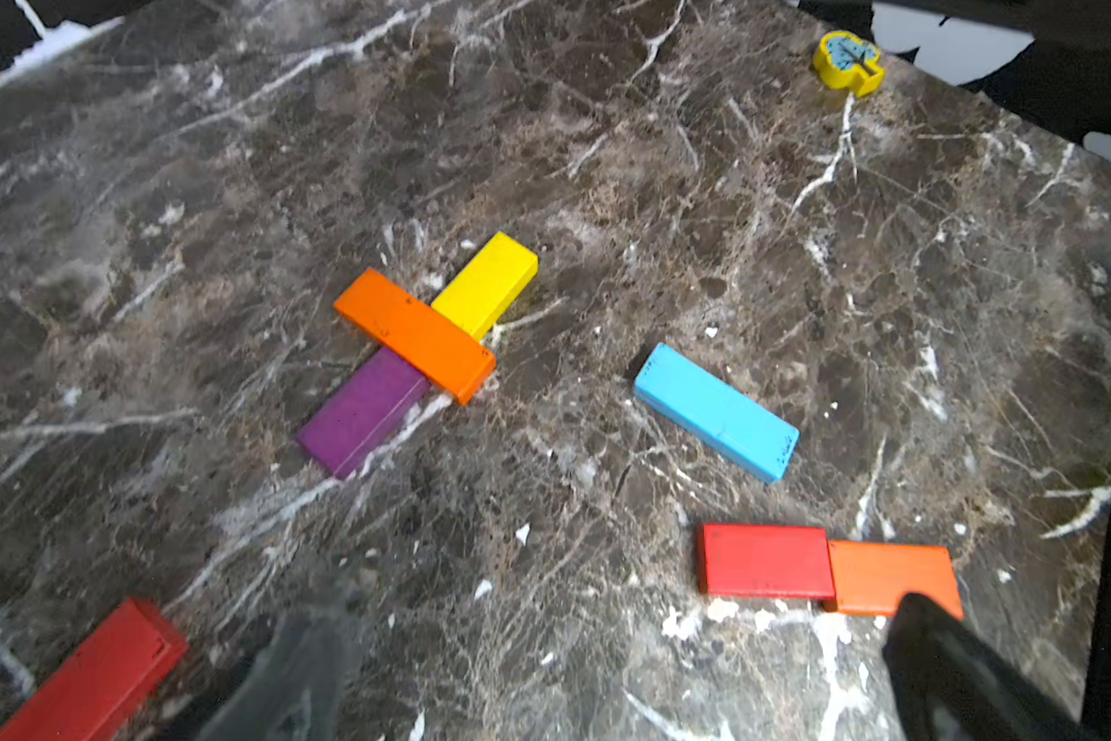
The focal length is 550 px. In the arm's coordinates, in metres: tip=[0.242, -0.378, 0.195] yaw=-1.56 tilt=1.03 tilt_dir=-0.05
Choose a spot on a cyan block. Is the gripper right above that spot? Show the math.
Cyan block: pixel (716, 409)
Going straight down, the gripper lands at: (568, 655)
Offset right in the picture: about 0.074 m
Offset up in the picture: about 0.103 m
Picture right, in the arm's axes = (cos(yaw), sin(yaw)) = (cos(-1.56), sin(-1.56)) = (0.011, -1.000)
Picture up, in the arm's axes = (-sin(yaw), cos(yaw)) = (1.000, 0.011)
Move = offset right * picture right + offset up * picture up = 0.074 * (0.011, -1.000) + 0.103 * (1.000, 0.011) = (0.104, -0.073) m
Target = tip + move = (0.242, -0.378) + (0.104, -0.073) = (0.346, -0.451) m
Distance to move = sqrt(0.104^2 + (-0.073)^2) = 0.127 m
Lined up (within 0.02 m)? 0.127 >= 0.02, so no
